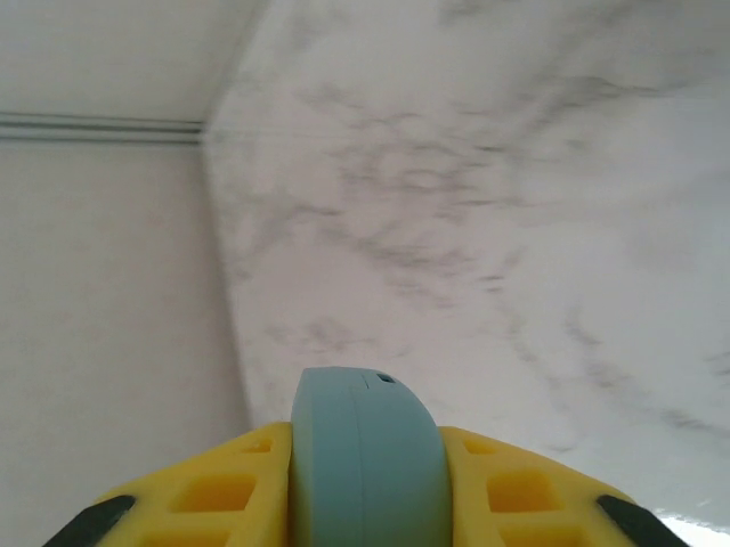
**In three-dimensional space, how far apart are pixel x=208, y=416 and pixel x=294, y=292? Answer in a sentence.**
Pixel x=208, y=416 and pixel x=294, y=292 sit about 371 millimeters from each other.

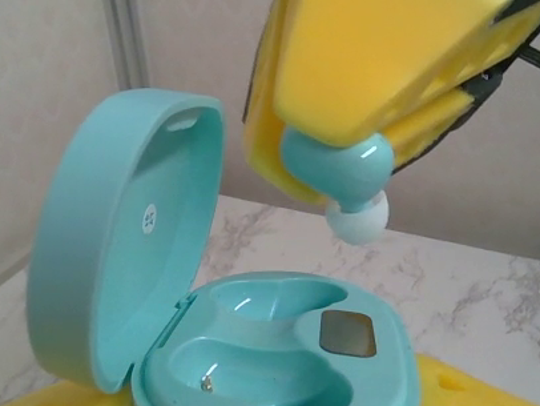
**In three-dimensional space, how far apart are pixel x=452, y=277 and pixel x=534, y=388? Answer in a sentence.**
Pixel x=452, y=277 and pixel x=534, y=388 sit about 165 millimeters from each other.

